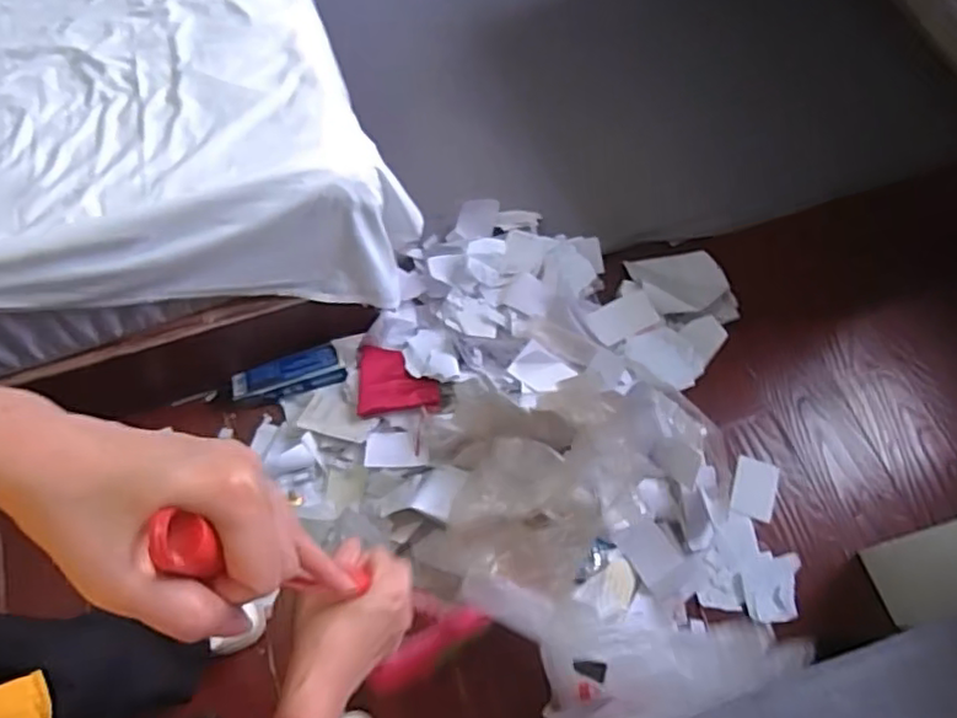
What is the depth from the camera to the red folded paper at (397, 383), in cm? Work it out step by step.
Edges: (357, 388), (440, 389)
Actual size parallel to the image plane ≈ 15.9 cm
Size in the image = sqrt((440 - 357)^2 + (389 - 388)^2) = 83 px
Focal length ≈ 700 px
Depth = focal length * actual size / size in the image = 700 * 15.9 / 83 = 134.1 cm
